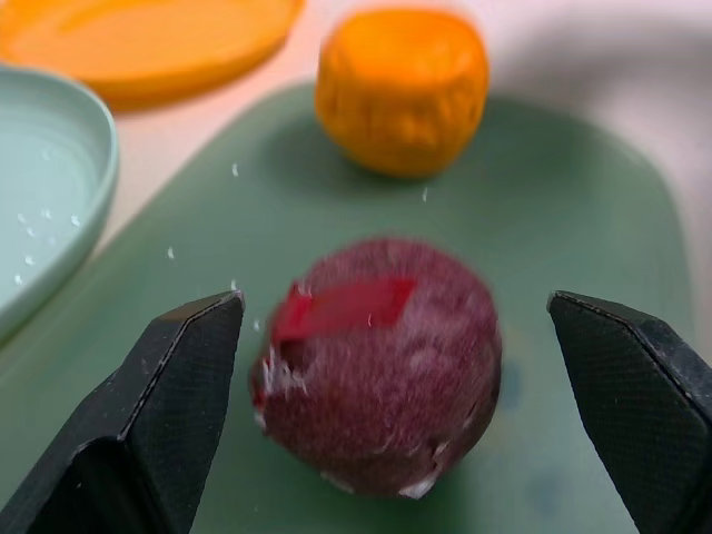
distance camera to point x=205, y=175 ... 20 cm
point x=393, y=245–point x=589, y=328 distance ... 5 cm
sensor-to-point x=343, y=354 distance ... 8 cm
